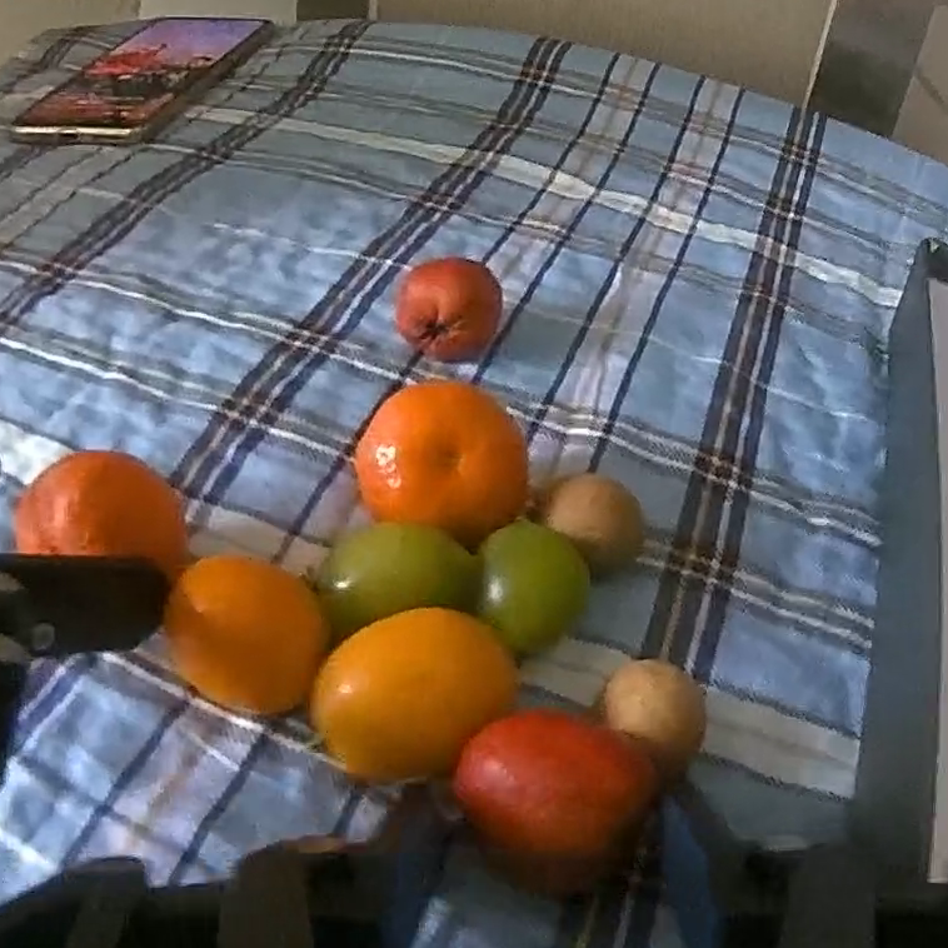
The red fruit @ (447, 305) — how wide is it in reality? (Unit: centimeters) Leave out the unit.
3
I need to know which is nearer the camera, the small tan round fruit @ (592, 509) or the red fruit @ (447, 305).
small tan round fruit
Which is nearest the camera out of the green fruit @ (537, 577) and the blue plaid cloth?
green fruit
